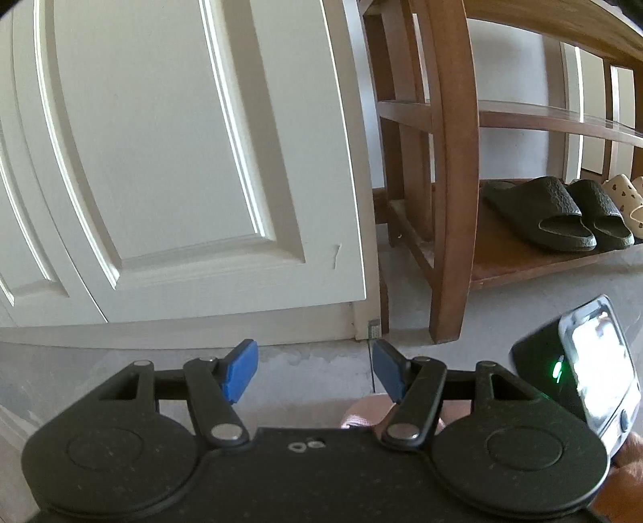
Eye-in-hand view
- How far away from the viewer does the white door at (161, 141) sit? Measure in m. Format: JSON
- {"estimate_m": 0.241}
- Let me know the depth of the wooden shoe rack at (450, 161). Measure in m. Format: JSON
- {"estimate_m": 0.245}
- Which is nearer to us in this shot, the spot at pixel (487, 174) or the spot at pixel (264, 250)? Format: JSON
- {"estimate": "spot at pixel (264, 250)"}
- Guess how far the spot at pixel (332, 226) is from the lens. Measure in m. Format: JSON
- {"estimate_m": 0.289}
